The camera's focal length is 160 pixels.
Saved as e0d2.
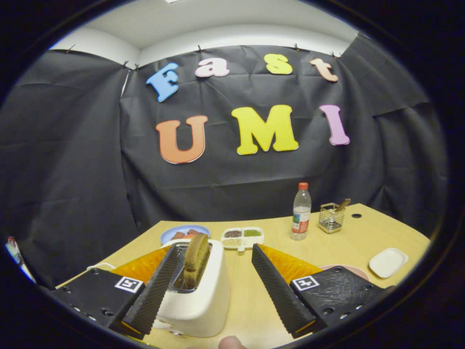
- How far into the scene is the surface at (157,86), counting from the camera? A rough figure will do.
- 820 millimetres
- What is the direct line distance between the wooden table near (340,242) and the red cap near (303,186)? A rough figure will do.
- 282 millimetres
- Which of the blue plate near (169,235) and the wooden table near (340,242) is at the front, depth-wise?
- the wooden table
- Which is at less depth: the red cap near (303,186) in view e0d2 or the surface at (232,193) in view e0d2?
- the red cap near (303,186) in view e0d2
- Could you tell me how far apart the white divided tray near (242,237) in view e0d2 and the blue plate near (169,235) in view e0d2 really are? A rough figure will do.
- 314 millimetres
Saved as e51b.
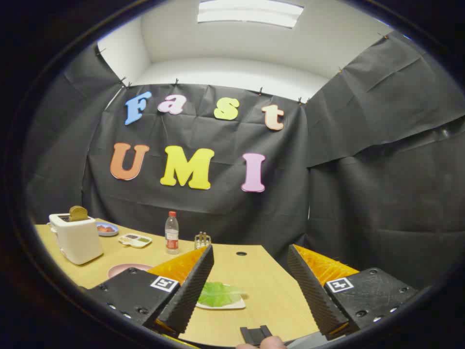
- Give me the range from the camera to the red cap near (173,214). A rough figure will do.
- 648 millimetres
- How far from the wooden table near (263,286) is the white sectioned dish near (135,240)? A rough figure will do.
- 665 millimetres
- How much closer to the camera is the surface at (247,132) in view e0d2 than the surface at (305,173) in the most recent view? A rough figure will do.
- 229 millimetres
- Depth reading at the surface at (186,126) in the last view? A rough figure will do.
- 1118 millimetres
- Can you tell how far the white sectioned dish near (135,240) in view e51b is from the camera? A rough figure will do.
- 626 millimetres
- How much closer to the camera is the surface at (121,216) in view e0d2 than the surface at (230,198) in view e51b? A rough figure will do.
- 364 millimetres
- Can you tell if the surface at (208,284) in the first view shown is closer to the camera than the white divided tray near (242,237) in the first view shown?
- yes
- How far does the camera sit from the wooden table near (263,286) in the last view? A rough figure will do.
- 359 millimetres
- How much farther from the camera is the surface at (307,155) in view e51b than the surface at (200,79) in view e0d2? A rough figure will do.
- 315 millimetres
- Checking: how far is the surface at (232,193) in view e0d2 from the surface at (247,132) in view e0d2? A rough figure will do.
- 405 millimetres
